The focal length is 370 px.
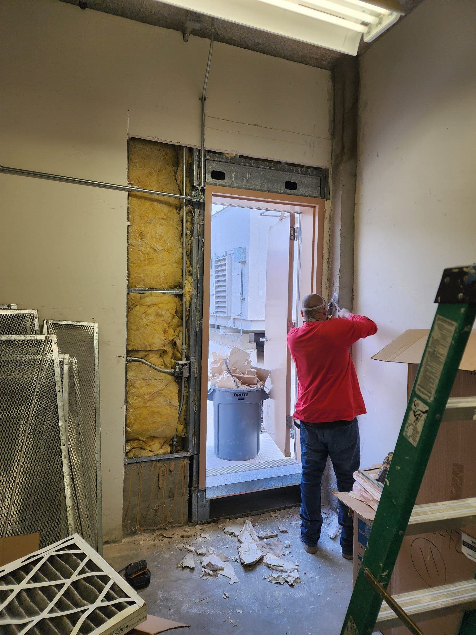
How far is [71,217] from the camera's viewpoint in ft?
7.23

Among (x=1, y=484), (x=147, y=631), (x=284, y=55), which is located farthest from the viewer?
(x=284, y=55)

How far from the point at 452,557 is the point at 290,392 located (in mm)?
1917

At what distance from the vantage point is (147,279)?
8.14 feet

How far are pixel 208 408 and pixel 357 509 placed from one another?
3023mm

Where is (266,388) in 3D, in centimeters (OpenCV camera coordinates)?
(27, 68, 350)

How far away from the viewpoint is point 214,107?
2.48 metres

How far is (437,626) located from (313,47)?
324 cm

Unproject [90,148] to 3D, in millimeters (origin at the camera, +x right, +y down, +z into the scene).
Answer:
(-898, -1022, 2217)

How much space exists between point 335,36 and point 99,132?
1.42m

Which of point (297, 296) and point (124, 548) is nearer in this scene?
point (124, 548)

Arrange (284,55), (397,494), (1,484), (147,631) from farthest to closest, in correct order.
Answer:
(284,55)
(1,484)
(147,631)
(397,494)

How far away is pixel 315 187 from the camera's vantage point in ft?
9.32

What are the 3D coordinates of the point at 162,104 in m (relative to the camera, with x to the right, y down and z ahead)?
(-0.49, -1.38, 2.36)

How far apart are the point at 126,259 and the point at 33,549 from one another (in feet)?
5.14

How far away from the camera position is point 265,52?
2613mm

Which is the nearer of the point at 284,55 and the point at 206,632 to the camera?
the point at 206,632

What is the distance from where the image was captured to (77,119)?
2.19m

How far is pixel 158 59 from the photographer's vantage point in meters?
2.34

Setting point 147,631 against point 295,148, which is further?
point 295,148

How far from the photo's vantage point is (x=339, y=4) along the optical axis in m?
1.58

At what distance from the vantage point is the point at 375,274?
2.50m

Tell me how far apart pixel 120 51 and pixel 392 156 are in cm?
183
